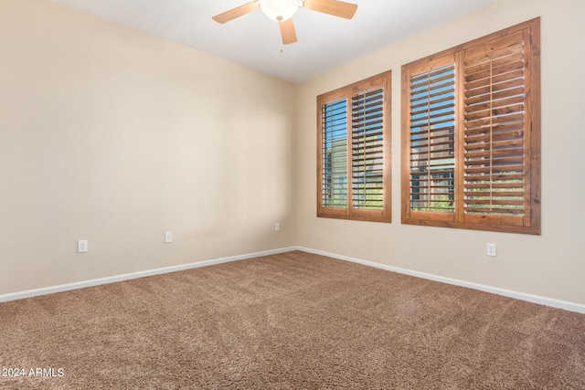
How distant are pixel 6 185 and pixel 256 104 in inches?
115

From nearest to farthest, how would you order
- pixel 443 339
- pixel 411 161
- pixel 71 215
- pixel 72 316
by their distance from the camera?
pixel 443 339, pixel 72 316, pixel 71 215, pixel 411 161

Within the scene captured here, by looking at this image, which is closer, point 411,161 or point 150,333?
point 150,333

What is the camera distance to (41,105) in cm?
270

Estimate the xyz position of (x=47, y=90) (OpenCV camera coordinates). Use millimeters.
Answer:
(-2238, -950, 2725)

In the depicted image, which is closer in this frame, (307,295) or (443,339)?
(443,339)

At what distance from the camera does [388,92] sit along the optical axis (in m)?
3.60

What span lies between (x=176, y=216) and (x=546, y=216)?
365cm

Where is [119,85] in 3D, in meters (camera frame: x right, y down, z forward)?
(-1.82, -1.15, 3.14)

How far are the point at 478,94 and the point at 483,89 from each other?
0.06 meters

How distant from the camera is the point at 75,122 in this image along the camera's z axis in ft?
9.41

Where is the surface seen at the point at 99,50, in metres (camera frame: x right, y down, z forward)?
(-1.95, -1.45, 3.01)

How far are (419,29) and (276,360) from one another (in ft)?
11.3

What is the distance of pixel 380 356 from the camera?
167 cm

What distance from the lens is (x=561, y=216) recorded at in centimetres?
240

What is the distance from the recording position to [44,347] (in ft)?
5.77

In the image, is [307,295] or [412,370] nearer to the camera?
[412,370]

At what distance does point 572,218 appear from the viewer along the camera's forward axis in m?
2.36

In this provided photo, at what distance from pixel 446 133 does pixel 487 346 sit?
2055 millimetres

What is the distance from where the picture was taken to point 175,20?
3064 mm

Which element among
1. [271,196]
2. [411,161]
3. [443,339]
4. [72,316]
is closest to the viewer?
[443,339]

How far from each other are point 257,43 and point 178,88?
1081mm

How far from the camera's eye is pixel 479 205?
2836mm
